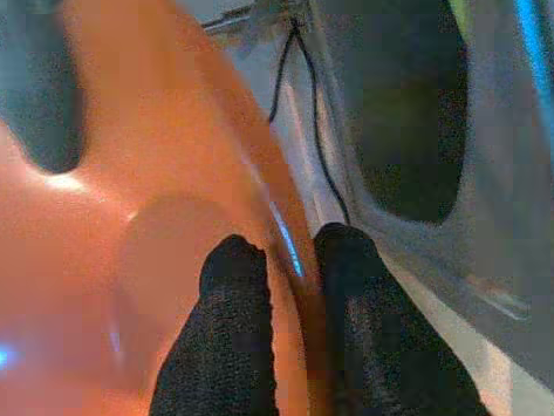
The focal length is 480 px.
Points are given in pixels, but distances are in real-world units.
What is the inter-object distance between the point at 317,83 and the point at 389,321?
503mm

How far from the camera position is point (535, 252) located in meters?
0.12

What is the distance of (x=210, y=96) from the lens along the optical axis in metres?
0.09

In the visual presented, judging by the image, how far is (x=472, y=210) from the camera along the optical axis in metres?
0.16

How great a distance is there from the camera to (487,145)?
5.49 inches

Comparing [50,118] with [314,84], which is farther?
[314,84]

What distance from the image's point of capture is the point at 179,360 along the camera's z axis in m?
0.07

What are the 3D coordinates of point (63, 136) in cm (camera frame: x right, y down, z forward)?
(-7.5, -2.5, 16.4)

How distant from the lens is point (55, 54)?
146 mm

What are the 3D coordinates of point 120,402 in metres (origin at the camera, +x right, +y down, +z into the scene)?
(-0.070, 0.087, 0.204)

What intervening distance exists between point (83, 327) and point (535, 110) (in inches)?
7.70

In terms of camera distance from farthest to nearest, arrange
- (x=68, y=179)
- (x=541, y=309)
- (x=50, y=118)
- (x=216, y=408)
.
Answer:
(x=68, y=179) > (x=50, y=118) > (x=541, y=309) > (x=216, y=408)

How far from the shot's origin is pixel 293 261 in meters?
0.08

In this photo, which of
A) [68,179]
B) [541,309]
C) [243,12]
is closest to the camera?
[541,309]

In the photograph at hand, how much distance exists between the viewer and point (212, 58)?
0.10 metres

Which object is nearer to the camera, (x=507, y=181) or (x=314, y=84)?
(x=507, y=181)

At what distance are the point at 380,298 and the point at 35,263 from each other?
18.6 centimetres

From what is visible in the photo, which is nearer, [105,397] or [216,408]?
[216,408]

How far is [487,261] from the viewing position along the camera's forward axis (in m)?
0.16

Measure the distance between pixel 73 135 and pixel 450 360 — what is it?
14.6 centimetres

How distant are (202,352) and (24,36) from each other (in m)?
0.12

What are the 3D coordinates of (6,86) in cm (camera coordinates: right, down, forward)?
(-8.7, -3.9, 14.8)
